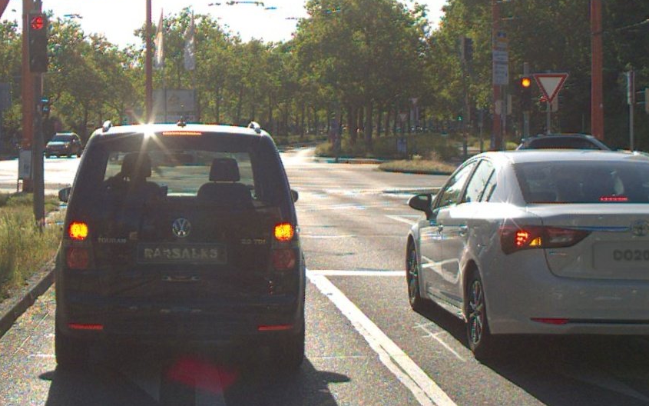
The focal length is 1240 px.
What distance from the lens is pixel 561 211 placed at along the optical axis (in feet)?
27.8

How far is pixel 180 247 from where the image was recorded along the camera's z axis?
26.3ft

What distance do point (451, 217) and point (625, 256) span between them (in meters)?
2.20

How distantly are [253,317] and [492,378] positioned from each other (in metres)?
1.63

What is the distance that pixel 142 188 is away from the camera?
9.64m

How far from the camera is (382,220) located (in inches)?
1019

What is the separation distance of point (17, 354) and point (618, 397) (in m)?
4.13

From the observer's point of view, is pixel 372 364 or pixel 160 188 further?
pixel 160 188

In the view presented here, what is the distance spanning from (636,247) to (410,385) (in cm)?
177

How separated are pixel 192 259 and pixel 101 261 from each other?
0.58 m

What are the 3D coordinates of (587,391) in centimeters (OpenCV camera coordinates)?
(164, 112, 807)

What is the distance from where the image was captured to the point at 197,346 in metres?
9.17

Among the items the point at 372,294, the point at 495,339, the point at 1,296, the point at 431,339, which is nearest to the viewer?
the point at 495,339

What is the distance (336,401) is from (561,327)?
1755mm

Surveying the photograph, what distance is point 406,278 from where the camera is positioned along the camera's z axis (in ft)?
47.1

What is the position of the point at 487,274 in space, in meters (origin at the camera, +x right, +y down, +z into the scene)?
(1.14, 0.48, 8.98)

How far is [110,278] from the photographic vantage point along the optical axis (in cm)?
790

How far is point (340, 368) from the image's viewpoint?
28.5 ft

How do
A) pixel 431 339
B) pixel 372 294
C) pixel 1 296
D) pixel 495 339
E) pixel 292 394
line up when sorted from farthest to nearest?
1. pixel 372 294
2. pixel 1 296
3. pixel 431 339
4. pixel 495 339
5. pixel 292 394

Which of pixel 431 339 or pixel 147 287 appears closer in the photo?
pixel 147 287

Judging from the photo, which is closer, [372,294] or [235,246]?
[235,246]

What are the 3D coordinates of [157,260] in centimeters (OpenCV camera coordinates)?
(-107, 35, 793)

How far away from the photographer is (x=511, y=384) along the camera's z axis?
27.1 ft
